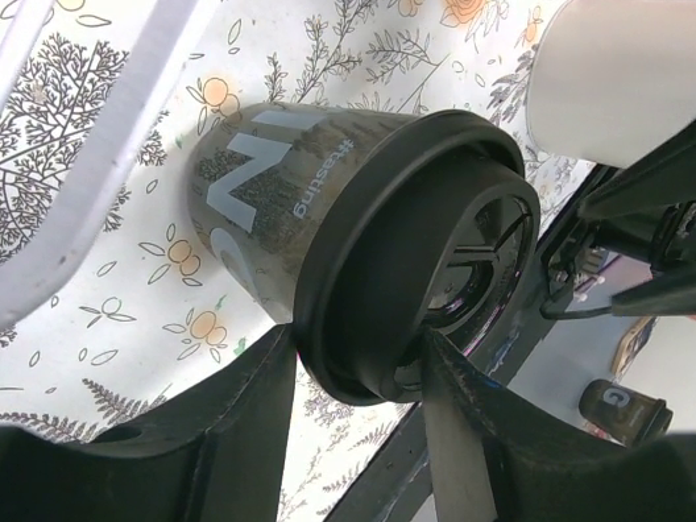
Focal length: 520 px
Find the distance between the cup at [270, 206] and point [550, 99].
A. 413 millimetres
B. 257 millimetres
C. 1067 millimetres
D. 664 millimetres
B
Which is the far one, point [5, 401] or the cup at [270, 206]?
A. the cup at [270, 206]
B. point [5, 401]
B
Which is closer to the camera if you compare point [376, 252] and point [550, 99]?
A. point [376, 252]
B. point [550, 99]
A
Check which of point [99, 359] and point [45, 69] is farther from the camera.
A. point [99, 359]
B. point [45, 69]
A
If I'm looking through this camera, how far away is point [531, 314]?
A. 161 millimetres
B. 231 millimetres
C. 480 millimetres
D. 333 millimetres
C
Find the distance between point [392, 48] and the camera.
A. 154 millimetres
B. 98 millimetres
C. 242 millimetres
D. 381 millimetres
C
